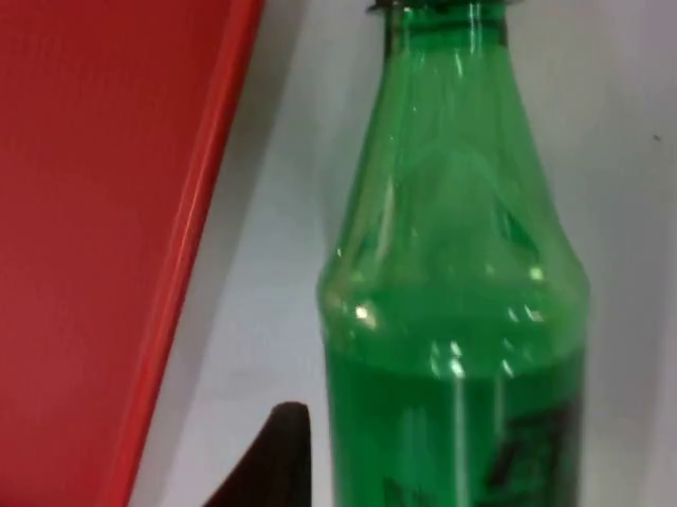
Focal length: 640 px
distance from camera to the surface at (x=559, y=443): 14.0 cm
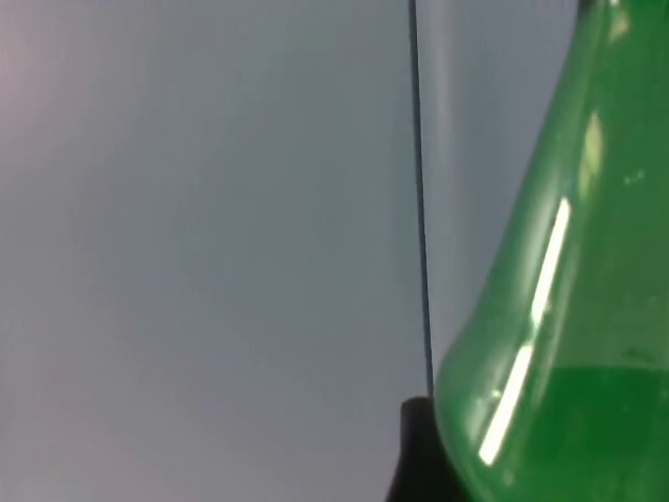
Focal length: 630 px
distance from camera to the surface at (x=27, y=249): 39.3 cm
